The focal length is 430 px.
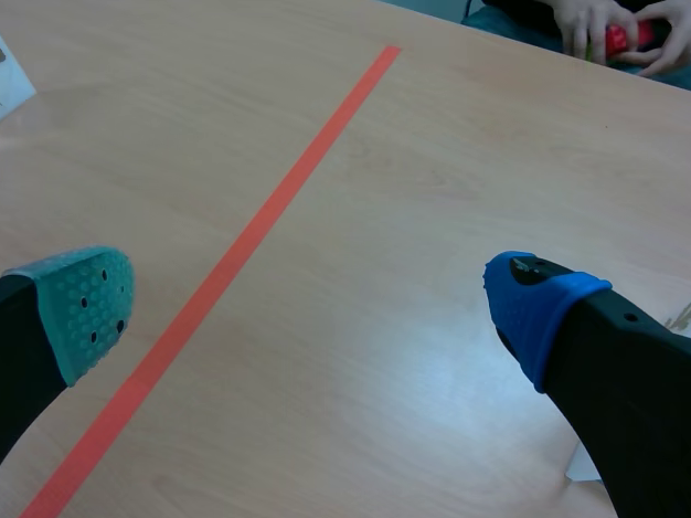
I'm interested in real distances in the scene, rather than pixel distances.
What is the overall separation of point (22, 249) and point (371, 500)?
0.348 metres

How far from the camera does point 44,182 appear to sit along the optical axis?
40.8 cm

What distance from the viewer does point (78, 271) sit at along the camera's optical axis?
0.096m

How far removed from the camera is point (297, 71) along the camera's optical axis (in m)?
0.512

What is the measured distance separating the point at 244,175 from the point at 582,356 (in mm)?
383

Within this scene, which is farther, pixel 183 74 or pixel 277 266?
pixel 183 74

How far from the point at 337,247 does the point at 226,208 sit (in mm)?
110

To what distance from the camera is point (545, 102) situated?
0.499 metres

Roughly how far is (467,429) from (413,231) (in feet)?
0.567

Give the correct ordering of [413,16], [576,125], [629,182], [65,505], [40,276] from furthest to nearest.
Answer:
[413,16] > [576,125] > [629,182] > [65,505] > [40,276]

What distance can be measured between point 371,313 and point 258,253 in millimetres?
110

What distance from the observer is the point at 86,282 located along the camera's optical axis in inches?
3.89

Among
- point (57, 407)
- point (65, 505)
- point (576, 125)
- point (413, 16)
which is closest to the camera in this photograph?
point (65, 505)

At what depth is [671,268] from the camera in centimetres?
38.1

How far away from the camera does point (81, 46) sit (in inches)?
20.60

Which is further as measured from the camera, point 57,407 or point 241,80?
point 241,80

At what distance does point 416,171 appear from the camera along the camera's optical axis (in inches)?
17.02

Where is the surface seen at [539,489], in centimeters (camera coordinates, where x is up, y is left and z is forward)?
(-15.4, -12.9, 28.4)

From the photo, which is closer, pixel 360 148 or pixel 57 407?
pixel 57 407

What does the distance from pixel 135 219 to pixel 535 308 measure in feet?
1.239

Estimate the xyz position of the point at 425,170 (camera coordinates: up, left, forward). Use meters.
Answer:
(0.089, -0.080, 0.434)

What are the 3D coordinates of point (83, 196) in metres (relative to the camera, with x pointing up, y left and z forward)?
(0.059, 0.244, 0.401)

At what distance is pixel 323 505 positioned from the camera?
275 millimetres
